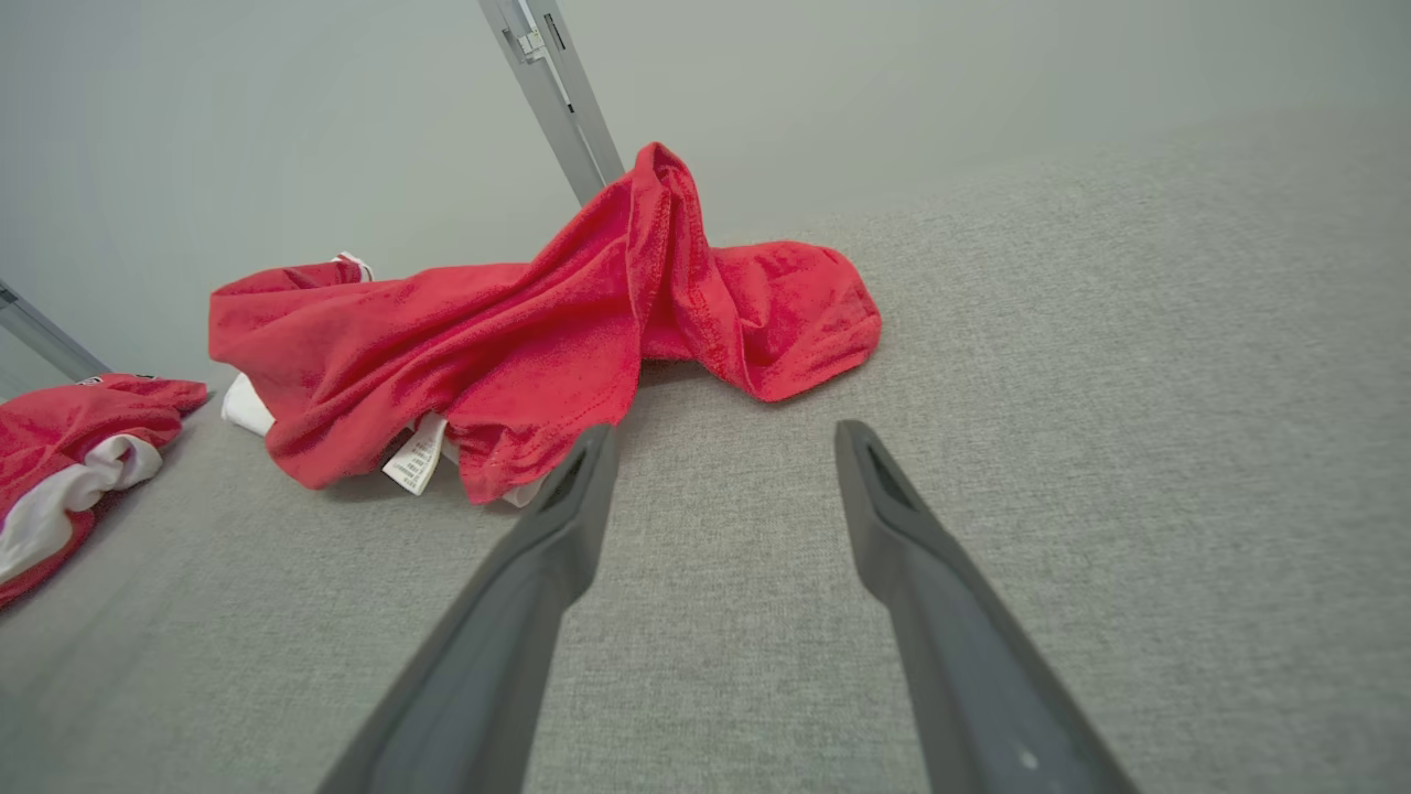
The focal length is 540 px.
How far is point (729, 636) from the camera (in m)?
0.163
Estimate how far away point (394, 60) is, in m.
0.605
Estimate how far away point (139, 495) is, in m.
0.359
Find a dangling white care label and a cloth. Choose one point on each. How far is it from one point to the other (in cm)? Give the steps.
Dangling white care label: pixel (409, 467), depth: about 22.3 cm
Cloth: pixel (502, 345), depth: about 23.1 cm
Difference in the image plane: about 6.2 cm
Depth difference = 23.1 - 22.3 = 0.8 cm
Straight-line distance = sqrt(difference in the image plane^2 + depth difference^2) = sqrt(6.2^2 + 0.8^2) = 6.3 cm
